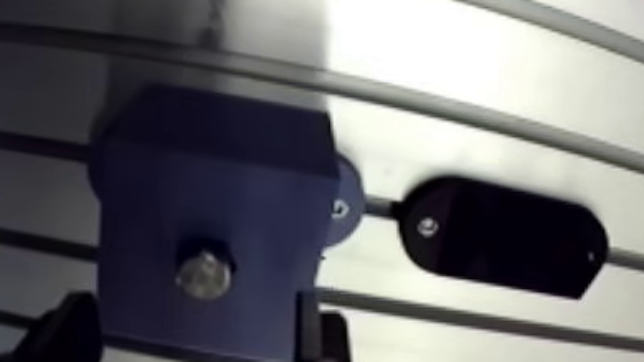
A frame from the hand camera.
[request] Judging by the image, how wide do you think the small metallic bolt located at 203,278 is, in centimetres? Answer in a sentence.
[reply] The small metallic bolt located at 203,278 has a width of 1.7 cm.
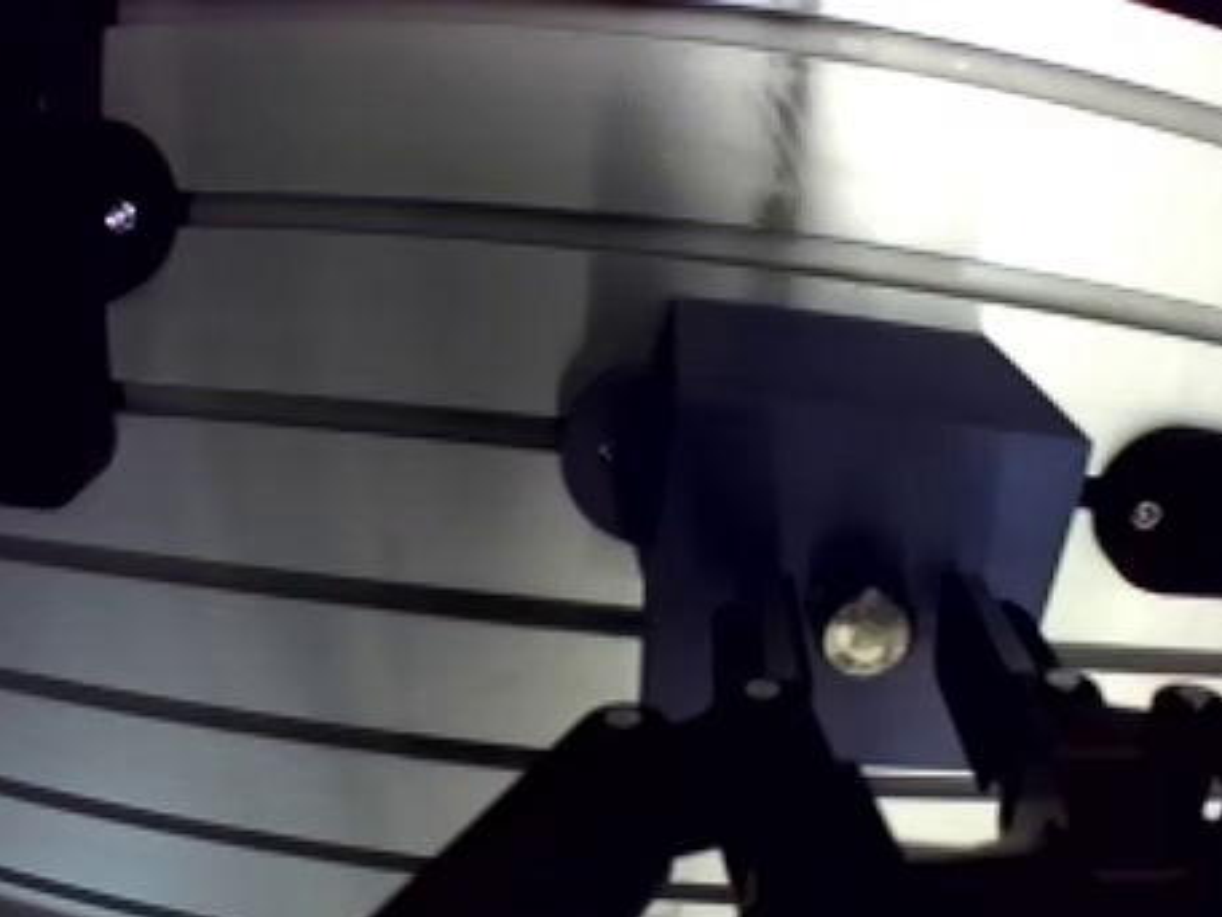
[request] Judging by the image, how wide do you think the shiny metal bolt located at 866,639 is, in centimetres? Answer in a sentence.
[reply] The shiny metal bolt located at 866,639 has a width of 1.5 cm.
